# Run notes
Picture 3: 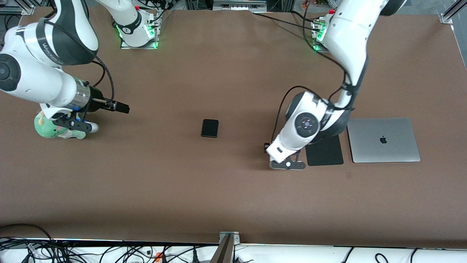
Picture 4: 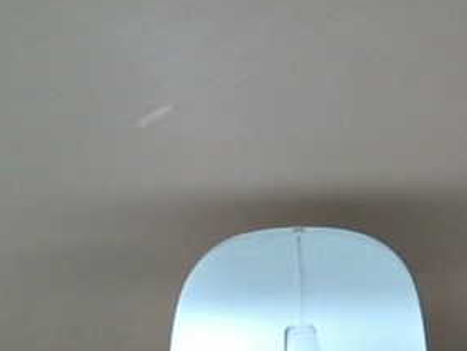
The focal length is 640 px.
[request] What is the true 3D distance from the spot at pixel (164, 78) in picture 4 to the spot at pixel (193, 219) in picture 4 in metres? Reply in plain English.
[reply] approx 0.048 m
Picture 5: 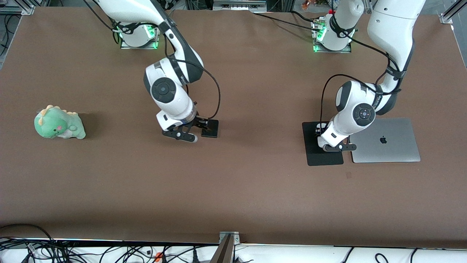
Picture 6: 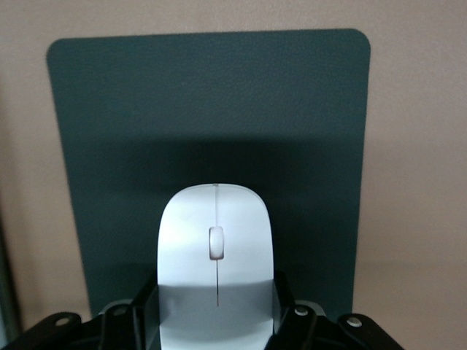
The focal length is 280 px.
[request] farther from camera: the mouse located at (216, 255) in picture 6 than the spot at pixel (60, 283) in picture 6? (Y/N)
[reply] N.
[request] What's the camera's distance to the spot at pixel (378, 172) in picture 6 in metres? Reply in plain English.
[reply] 0.157 m or so.
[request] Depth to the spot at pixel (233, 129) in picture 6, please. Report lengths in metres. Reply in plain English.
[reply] The depth is 0.150 m.
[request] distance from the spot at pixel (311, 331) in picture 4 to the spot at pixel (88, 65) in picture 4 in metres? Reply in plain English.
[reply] Close to 0.130 m.
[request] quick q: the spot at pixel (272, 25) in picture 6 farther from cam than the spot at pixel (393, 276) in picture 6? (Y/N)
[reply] N.
